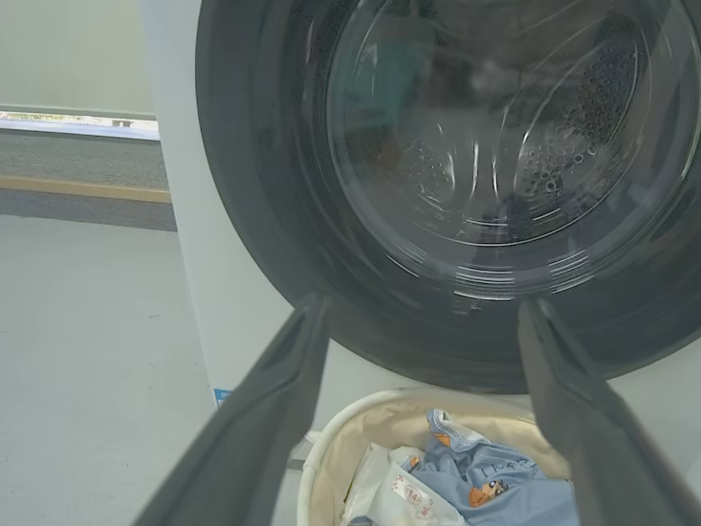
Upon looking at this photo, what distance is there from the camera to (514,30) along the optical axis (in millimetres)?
354

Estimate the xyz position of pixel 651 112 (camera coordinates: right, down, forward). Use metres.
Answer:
(0.240, -0.122, 0.339)

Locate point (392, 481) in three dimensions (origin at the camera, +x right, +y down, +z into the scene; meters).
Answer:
(0.041, 0.216, 0.467)

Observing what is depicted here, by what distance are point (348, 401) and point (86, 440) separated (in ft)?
1.38

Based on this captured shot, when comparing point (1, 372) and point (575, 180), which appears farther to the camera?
point (1, 372)

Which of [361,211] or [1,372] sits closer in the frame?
[361,211]

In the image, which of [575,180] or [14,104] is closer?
[575,180]

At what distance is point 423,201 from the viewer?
0.45m

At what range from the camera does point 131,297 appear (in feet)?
3.46

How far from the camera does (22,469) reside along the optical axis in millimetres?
703

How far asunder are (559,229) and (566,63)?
0.15 meters

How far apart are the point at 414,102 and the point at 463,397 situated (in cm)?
30.5

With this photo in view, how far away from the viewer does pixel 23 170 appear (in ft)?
4.77

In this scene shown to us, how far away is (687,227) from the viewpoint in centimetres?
34.8

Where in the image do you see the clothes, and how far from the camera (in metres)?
(497, 507), 0.405 metres

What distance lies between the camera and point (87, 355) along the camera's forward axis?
903mm

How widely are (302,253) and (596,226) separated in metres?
0.27

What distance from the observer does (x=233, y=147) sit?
40.5cm
